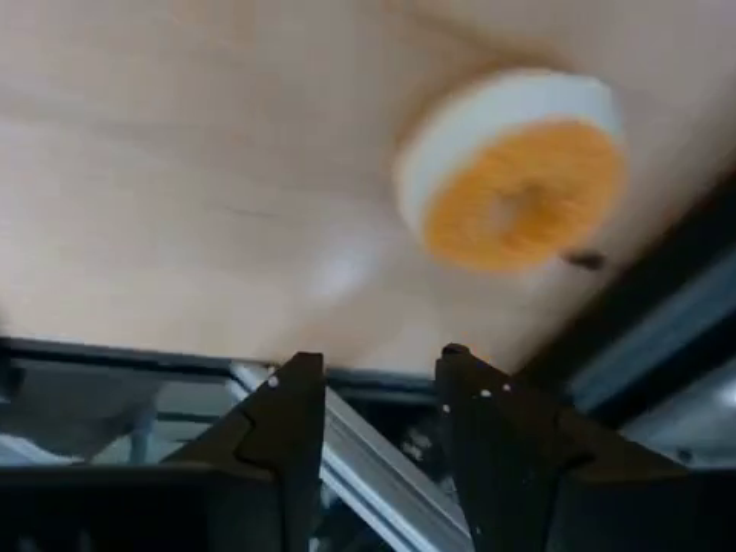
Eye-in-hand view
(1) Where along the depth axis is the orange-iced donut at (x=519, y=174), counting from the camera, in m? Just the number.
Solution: 0.116
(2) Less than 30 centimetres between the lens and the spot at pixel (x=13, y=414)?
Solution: yes
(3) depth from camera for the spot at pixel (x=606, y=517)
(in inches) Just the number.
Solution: 2.1
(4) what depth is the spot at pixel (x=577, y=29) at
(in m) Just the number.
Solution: 0.102
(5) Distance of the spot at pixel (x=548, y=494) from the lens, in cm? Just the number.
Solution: 6.3
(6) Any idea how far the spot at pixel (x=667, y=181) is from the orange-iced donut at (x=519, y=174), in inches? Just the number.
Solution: 2.1
